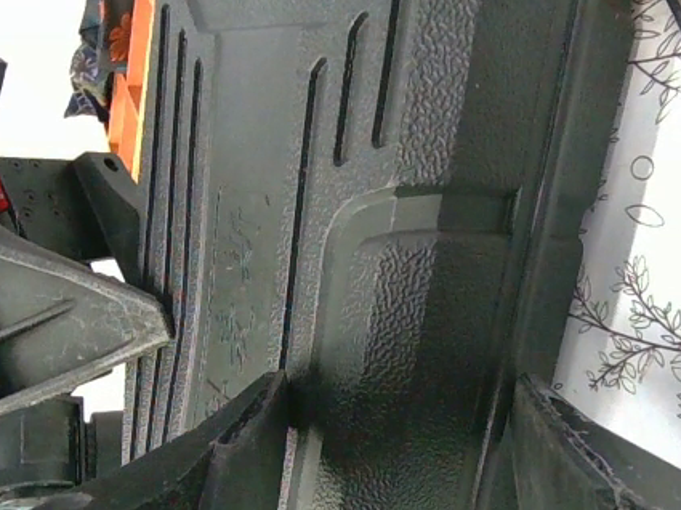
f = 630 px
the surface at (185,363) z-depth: 20.3 cm
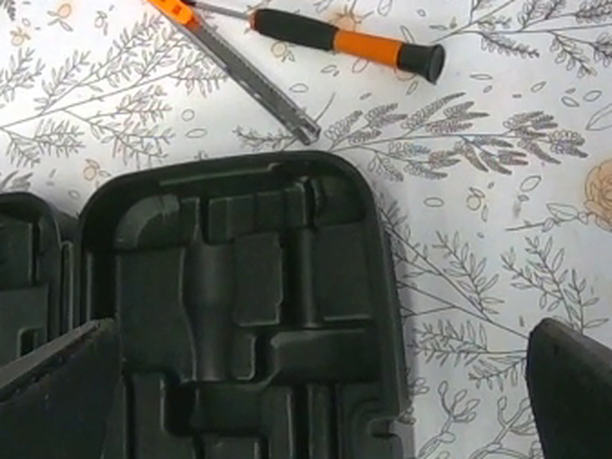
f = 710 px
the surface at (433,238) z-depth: 29.3 cm
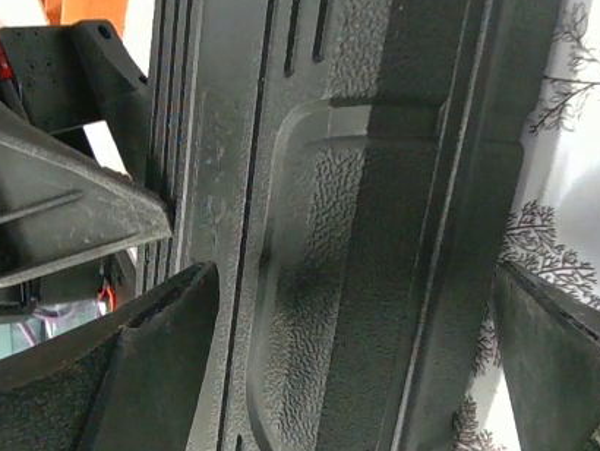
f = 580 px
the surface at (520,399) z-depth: 11.9 cm
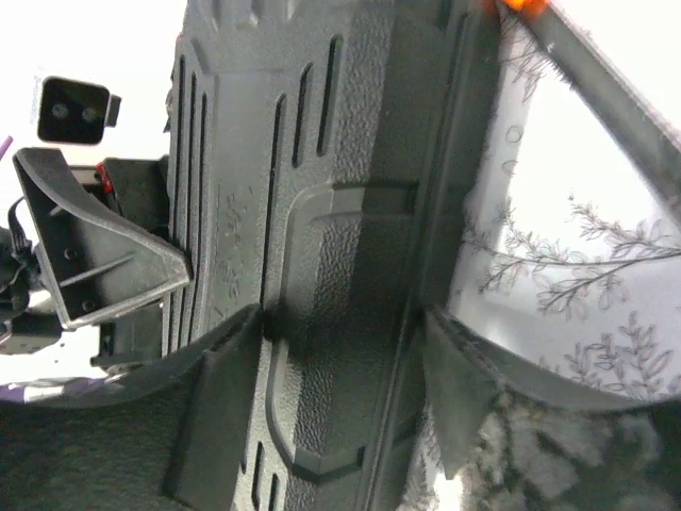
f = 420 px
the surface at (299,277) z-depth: 12.7 cm
